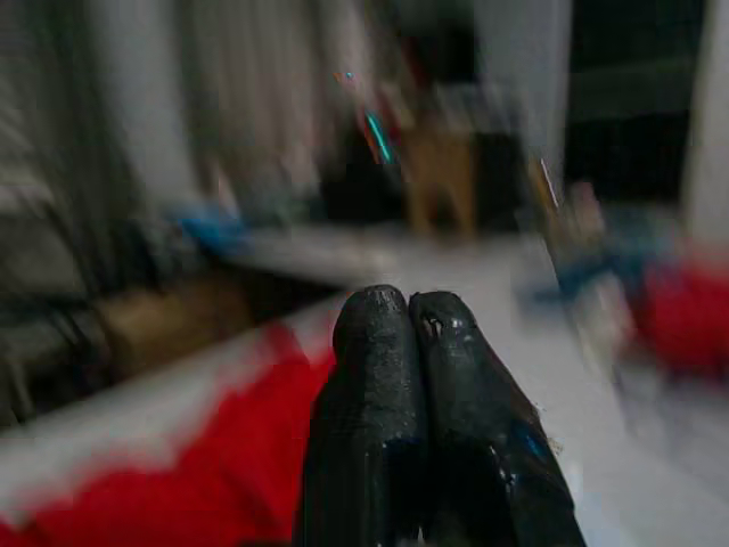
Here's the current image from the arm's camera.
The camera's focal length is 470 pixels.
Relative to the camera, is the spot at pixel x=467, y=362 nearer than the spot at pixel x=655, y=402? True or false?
True.
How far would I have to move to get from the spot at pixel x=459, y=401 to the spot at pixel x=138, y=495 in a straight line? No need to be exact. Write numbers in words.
Twenty-seven centimetres.
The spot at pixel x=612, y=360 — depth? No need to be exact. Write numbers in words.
Fifty-eight centimetres.
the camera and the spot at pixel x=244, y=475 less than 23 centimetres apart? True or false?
False.
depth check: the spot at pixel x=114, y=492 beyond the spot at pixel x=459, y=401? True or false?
True.
